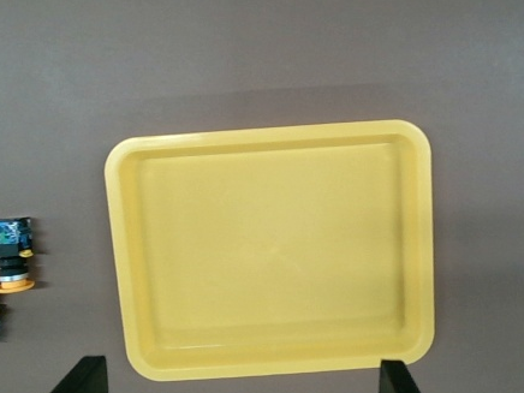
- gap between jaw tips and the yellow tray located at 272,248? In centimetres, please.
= 34.9
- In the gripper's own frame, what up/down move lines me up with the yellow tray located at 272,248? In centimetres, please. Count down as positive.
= 3.2
